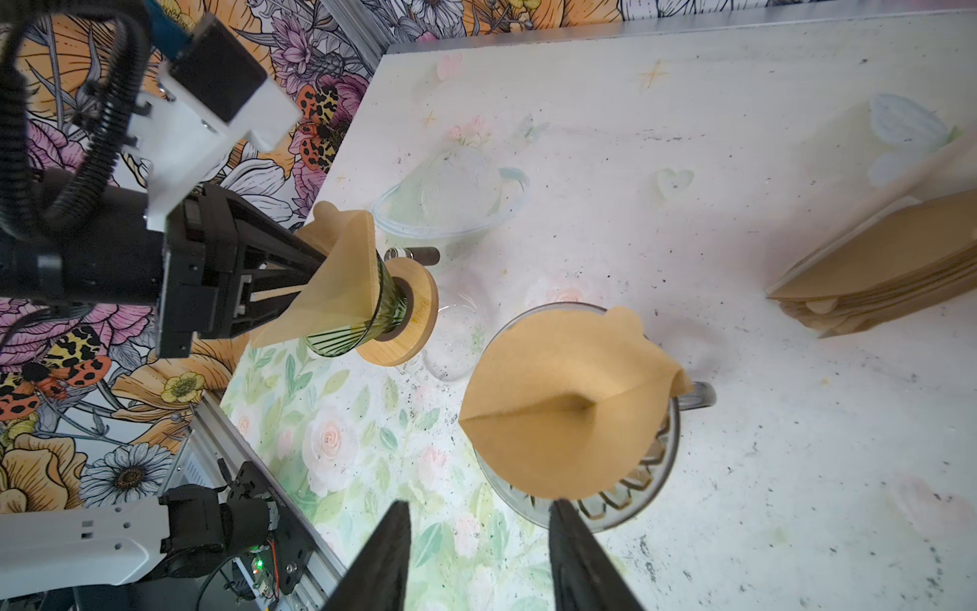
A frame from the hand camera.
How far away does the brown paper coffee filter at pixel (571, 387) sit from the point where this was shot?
22.3 centimetres.
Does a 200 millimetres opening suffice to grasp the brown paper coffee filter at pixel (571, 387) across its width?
Yes.
